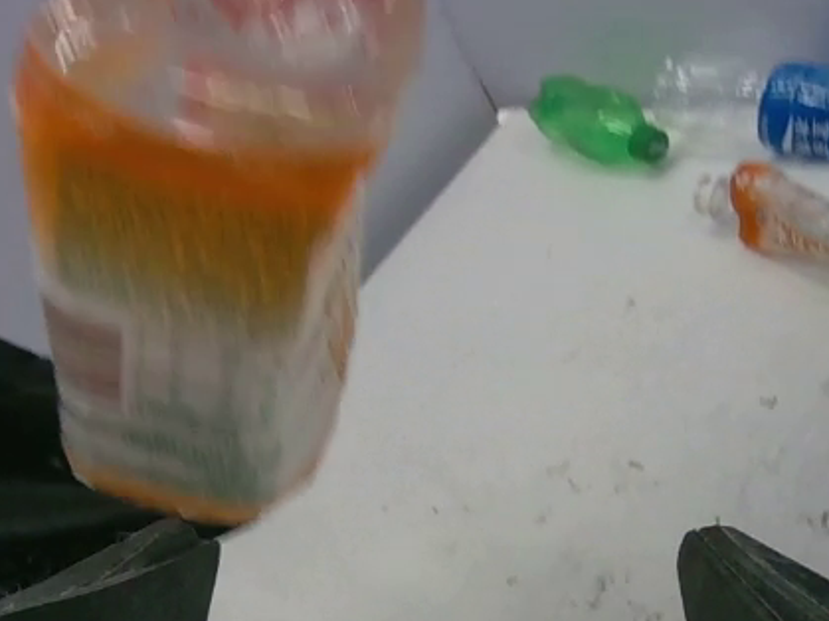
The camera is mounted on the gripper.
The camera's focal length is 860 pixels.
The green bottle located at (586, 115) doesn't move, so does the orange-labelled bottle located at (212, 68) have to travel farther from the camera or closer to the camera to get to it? farther
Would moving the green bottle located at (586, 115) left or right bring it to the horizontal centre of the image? left
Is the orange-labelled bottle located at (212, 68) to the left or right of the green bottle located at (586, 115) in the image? left
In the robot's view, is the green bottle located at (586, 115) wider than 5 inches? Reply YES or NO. NO
